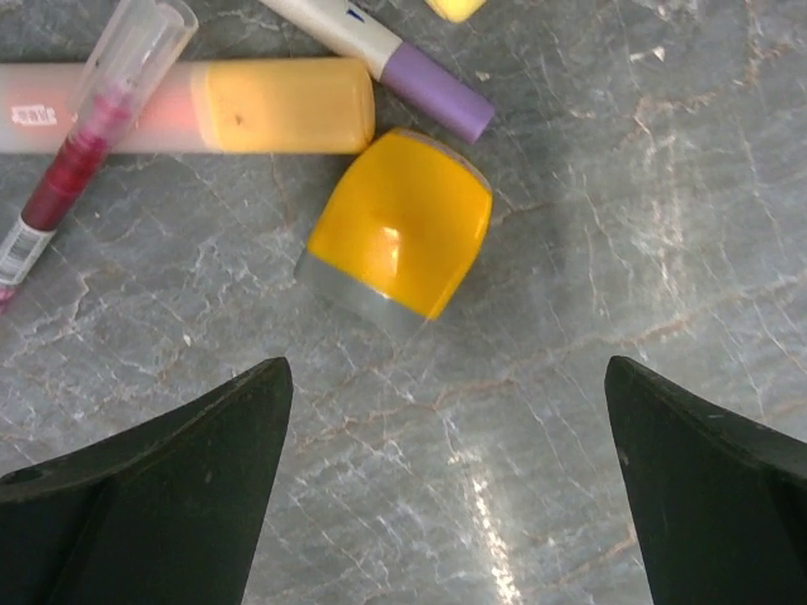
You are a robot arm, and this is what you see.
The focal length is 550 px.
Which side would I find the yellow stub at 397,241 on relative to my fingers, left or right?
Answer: That's left.
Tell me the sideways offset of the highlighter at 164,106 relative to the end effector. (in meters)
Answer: My estimate is 0.073m to the left.
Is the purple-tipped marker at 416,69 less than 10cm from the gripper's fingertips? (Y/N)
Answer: Y
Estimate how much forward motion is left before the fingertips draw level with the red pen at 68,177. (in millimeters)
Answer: 39mm or so.
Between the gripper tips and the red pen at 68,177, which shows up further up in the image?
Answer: In the image, the red pen at 68,177 appears further up.
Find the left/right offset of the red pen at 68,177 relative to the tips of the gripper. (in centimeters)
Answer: Around 10.2cm to the left.
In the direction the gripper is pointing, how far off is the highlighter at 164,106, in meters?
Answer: I'd say 0.049m.
